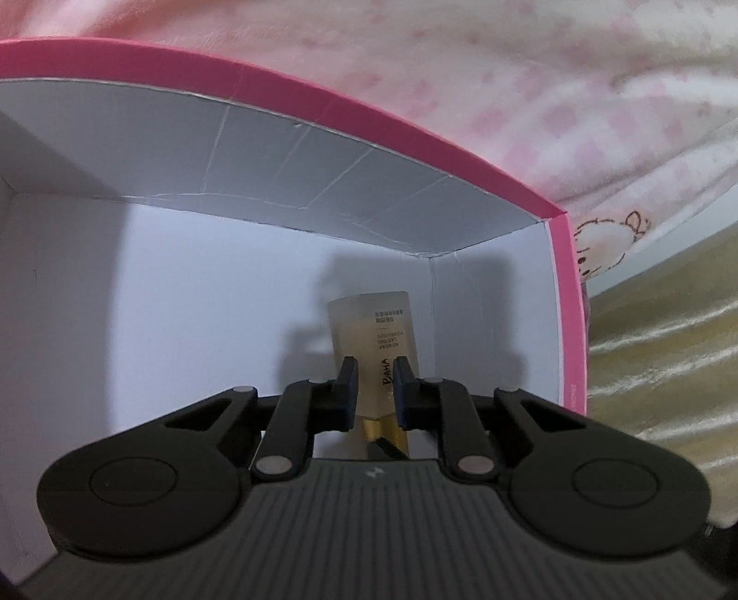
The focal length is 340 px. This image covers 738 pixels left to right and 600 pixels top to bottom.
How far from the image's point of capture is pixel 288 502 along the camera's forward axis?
49mm

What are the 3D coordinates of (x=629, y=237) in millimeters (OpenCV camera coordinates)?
(204, -40, 216)

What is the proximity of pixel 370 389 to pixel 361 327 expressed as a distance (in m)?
0.03

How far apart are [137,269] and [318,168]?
0.10 meters

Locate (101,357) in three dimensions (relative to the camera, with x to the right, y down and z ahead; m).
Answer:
(-0.126, 0.032, 0.122)

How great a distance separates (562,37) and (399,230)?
131 millimetres

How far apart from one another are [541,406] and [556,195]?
0.13 metres

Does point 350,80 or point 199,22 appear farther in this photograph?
point 350,80

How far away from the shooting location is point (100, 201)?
129mm

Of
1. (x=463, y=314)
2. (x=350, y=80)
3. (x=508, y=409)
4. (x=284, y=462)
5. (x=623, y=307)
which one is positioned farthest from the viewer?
(x=623, y=307)

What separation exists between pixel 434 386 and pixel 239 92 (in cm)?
10.7

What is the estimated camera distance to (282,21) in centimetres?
9.0

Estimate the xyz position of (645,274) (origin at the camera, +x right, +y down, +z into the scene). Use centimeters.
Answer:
(56.3, -2.7, 54.6)

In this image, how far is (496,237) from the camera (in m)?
0.19

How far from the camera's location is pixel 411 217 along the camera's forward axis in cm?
16.8

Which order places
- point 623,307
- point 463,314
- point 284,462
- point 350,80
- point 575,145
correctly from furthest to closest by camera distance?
point 623,307, point 463,314, point 575,145, point 350,80, point 284,462

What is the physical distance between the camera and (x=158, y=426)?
64mm

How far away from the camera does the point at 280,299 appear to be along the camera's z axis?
0.18 m

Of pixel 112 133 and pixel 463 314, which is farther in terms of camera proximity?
pixel 463 314

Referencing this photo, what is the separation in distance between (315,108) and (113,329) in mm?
132

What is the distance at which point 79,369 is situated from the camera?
0.375ft

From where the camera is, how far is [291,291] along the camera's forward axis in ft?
0.59

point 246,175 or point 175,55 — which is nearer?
point 175,55
